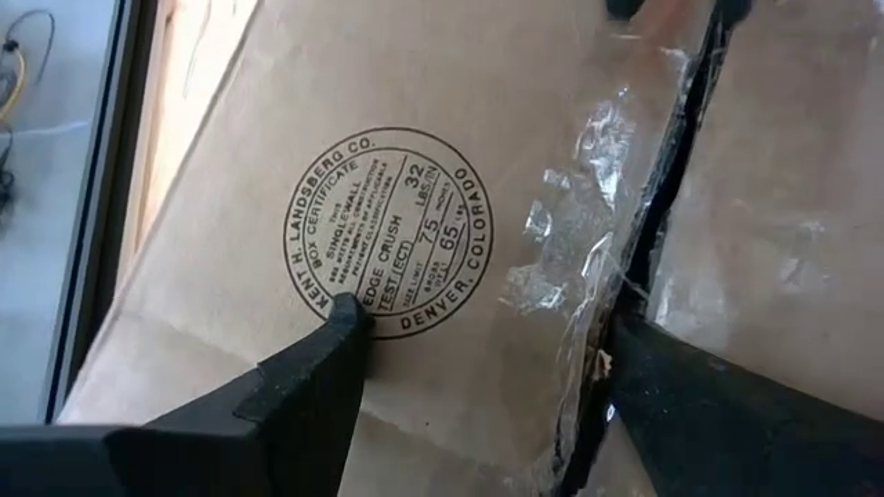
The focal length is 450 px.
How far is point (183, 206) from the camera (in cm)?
12.9
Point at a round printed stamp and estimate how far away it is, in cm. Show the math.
Pixel: (388, 236)
Edge pixels: (292, 195), (486, 266)
Apparent span = sqrt((486 - 292)**2 + (266 - 195)**2) = 207 px
Actual span ~ 5.6 cm
Depth = focal length * actual span / apparent span = 450 * 5.6 / 207 = 12.2 cm
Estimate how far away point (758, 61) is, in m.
0.104
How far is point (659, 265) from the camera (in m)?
0.103
